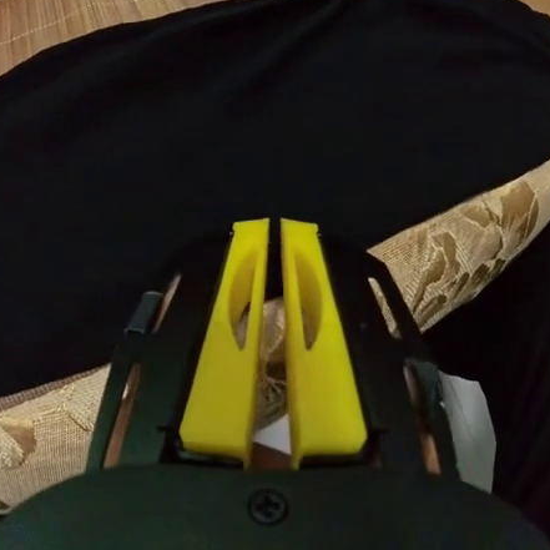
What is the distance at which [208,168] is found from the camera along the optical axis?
9.60 inches

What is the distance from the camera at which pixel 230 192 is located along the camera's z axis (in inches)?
9.61

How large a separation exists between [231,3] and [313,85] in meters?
0.134

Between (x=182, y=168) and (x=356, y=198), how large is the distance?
134 millimetres

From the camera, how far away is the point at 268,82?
268mm

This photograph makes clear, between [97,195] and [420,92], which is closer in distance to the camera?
[97,195]

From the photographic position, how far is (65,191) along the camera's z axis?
0.217 metres

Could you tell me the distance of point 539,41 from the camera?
15.59 inches

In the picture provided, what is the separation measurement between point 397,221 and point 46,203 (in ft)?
0.875

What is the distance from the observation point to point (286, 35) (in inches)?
11.04

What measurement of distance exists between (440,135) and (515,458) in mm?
391

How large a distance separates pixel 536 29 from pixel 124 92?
65.2 centimetres

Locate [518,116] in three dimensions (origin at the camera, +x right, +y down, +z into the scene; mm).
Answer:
(301, -184, 341)

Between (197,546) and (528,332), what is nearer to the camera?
(197,546)

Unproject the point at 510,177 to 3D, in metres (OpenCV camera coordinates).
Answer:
(0.256, -0.098, 0.321)

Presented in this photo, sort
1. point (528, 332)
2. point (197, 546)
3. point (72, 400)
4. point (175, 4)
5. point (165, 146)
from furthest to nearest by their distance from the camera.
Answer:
point (528, 332) > point (175, 4) > point (165, 146) > point (72, 400) > point (197, 546)

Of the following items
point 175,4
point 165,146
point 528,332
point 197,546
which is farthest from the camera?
point 528,332

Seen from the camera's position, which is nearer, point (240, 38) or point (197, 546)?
point (197, 546)

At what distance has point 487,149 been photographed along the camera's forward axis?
31.6cm

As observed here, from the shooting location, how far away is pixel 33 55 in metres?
0.230

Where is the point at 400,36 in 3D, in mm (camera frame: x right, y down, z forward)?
(142, -258, 316)

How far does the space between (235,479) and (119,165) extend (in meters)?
0.232

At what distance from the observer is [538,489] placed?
29.8cm
